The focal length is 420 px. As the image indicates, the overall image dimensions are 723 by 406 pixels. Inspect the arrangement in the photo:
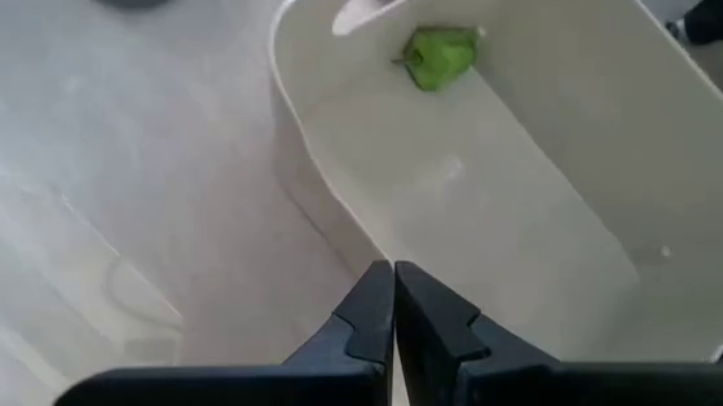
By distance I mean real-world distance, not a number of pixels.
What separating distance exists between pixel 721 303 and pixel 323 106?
195mm

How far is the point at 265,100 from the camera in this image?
7.72 inches

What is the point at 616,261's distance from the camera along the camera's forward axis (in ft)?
0.726

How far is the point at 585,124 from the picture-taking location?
199mm

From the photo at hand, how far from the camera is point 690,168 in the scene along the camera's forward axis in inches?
6.90

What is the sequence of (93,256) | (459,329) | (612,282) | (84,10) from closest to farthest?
1. (459,329)
2. (93,256)
3. (84,10)
4. (612,282)

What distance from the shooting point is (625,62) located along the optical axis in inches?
6.66

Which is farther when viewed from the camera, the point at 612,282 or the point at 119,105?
the point at 612,282

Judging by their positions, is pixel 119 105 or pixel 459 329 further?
pixel 119 105

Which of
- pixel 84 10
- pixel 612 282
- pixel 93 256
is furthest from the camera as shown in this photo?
pixel 612 282

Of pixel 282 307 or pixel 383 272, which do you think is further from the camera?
pixel 282 307

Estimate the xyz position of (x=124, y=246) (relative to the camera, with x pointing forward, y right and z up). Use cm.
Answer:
(16.3, -9.3, -1.7)

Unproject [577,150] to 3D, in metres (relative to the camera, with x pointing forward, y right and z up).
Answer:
(0.211, 0.109, 0.026)

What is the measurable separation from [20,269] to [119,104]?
7.5 centimetres

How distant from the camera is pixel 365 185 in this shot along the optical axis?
7.78 inches

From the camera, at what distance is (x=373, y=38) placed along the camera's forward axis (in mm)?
178

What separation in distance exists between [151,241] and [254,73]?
0.293ft

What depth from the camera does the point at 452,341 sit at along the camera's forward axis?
6.5 cm

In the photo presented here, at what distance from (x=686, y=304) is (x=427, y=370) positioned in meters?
0.181

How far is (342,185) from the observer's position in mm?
194

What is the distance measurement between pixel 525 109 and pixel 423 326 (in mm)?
179

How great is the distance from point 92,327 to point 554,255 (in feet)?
0.683

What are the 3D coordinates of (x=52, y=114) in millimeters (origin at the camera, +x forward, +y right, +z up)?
(169, -126, 36)
